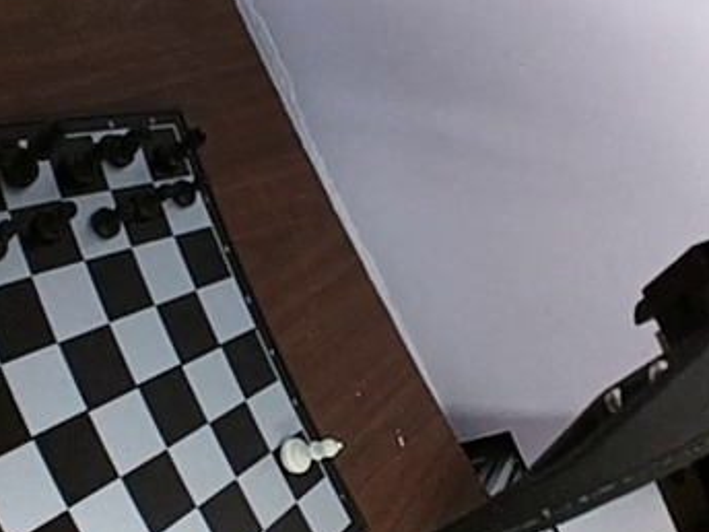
I want to know how far pixel [271, 260] is from the camera.
0.456 m

Which sits further from the lens, pixel [330, 429] or pixel [151, 500]?
Pixel [330, 429]

Please report the distance between the lens and pixel [89, 506].
0.274 m

Range to pixel [13, 186]?
0.297 m

